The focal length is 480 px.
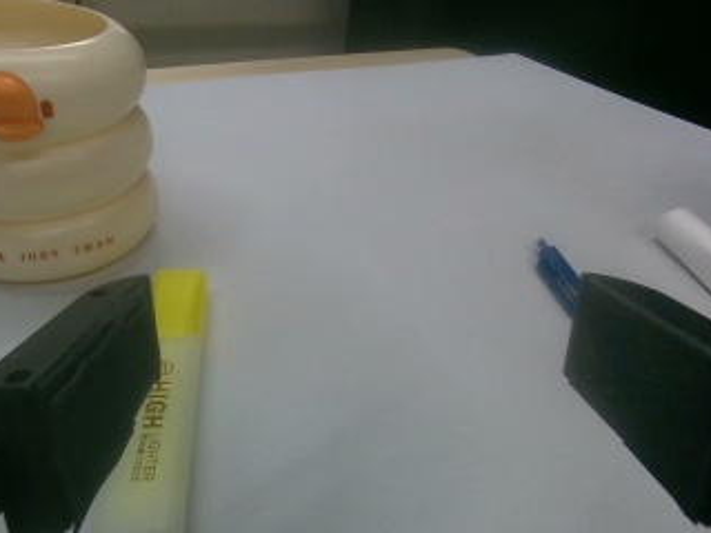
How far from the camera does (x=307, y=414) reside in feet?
0.596

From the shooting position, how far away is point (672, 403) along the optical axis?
0.248 feet

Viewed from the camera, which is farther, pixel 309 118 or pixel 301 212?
pixel 309 118

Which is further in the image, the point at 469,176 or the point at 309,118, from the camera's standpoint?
the point at 309,118

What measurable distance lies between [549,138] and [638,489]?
33.7 centimetres

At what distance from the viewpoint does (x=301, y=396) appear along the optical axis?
7.38 inches

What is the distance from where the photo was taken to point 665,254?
32.1 cm

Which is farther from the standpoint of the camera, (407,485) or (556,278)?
(556,278)

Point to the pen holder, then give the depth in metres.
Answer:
(12,134), 0.156 metres

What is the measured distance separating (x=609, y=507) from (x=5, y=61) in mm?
259

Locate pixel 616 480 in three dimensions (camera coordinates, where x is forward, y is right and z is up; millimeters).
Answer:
(187, 97, -80)

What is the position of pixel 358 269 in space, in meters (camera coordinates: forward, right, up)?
(0.255, 0.001, -0.002)

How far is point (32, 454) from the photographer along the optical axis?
57mm

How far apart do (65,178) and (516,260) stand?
23.4 centimetres

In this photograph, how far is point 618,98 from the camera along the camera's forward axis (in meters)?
0.585

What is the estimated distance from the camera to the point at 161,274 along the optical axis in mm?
206

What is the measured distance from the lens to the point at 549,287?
271 millimetres

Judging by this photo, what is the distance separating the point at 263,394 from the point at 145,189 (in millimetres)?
116
